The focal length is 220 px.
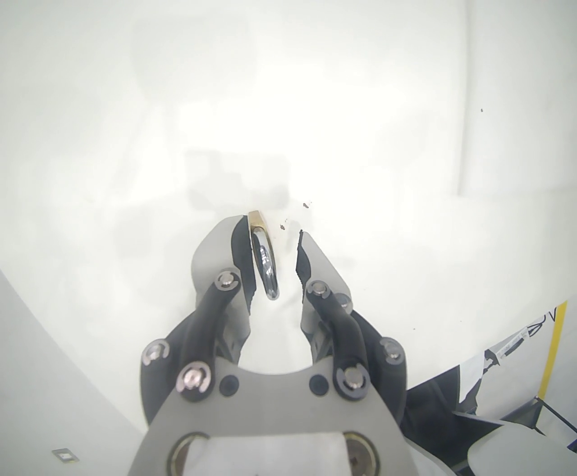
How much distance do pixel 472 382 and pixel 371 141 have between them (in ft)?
3.337

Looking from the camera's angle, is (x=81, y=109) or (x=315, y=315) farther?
(x=81, y=109)

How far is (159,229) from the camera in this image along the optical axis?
0.146m

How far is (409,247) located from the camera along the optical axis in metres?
0.182

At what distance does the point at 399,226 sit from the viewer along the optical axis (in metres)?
0.174

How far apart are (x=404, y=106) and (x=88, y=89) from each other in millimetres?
202

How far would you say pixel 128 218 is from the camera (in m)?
0.140

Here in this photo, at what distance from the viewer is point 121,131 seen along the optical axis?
0.411 ft

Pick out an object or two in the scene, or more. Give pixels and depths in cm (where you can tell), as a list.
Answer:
- small brass padlock (257, 220)
- chrome shackle (266, 271): 10.7 cm

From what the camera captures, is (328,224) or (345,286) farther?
(328,224)

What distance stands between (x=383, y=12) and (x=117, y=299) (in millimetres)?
269

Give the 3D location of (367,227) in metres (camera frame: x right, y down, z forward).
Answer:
(0.069, -0.008, 0.170)

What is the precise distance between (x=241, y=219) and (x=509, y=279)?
290 mm

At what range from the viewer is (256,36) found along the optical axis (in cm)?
12.2

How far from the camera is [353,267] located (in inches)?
7.04

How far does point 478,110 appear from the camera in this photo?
15.4 centimetres

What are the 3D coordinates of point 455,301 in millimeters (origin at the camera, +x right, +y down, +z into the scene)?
(178, 65, 212)

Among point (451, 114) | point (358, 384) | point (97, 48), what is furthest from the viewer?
point (451, 114)
